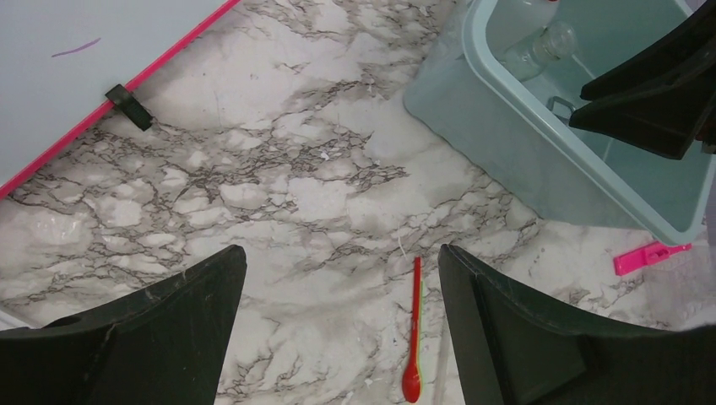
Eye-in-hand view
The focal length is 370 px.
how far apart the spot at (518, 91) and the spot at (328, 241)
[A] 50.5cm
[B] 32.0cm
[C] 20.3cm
[C] 20.3cm
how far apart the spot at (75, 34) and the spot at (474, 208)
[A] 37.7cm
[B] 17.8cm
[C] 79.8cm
[A] 37.7cm
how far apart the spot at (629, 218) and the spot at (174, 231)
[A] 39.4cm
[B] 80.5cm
[A] 39.4cm
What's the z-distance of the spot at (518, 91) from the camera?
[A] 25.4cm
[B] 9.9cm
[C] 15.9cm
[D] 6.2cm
[A] 25.4cm
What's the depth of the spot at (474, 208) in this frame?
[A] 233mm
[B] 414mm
[B] 414mm
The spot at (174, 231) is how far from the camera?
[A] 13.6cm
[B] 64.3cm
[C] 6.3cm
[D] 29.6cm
[D] 29.6cm
